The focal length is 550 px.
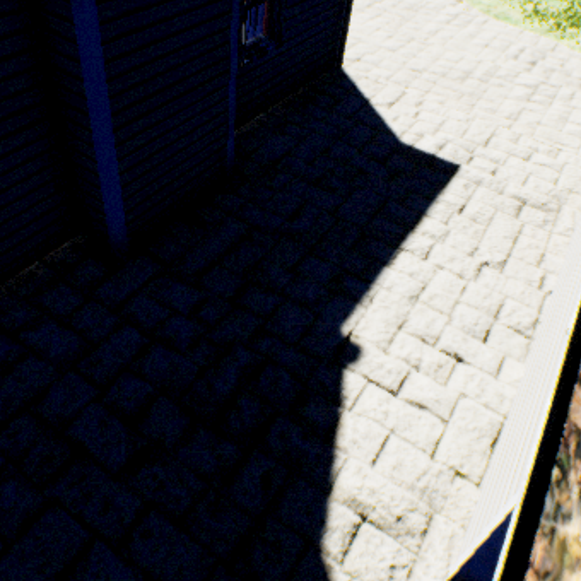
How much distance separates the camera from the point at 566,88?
10192 millimetres

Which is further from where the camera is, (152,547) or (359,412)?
(359,412)

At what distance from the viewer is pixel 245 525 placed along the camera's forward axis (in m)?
4.31

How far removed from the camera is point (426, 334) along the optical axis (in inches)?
225

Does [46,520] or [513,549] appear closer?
[513,549]

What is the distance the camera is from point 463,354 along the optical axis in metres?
5.59

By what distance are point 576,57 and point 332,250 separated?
8.86 m

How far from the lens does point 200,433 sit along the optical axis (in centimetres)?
476

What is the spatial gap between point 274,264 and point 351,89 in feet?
15.1

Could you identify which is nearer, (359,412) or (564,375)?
(564,375)

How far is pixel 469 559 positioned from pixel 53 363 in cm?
373

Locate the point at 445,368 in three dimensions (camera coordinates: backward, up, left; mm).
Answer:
(-5450, -729, -1523)

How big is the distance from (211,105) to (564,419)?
5563 mm

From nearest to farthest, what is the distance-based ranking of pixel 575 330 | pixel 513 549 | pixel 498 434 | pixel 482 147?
1. pixel 513 549
2. pixel 575 330
3. pixel 498 434
4. pixel 482 147

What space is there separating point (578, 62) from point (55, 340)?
38.0ft

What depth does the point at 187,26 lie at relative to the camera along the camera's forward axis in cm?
510

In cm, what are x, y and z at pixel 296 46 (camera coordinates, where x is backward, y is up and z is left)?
(-827, 387, -9)

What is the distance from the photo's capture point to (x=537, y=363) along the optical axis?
4.89 m

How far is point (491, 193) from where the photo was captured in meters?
7.53

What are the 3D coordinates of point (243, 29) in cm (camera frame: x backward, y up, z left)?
(-688, 345, 62)

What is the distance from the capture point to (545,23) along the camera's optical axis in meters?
12.7

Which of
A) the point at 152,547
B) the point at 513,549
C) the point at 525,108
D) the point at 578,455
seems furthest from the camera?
the point at 525,108

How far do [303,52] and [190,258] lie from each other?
448cm
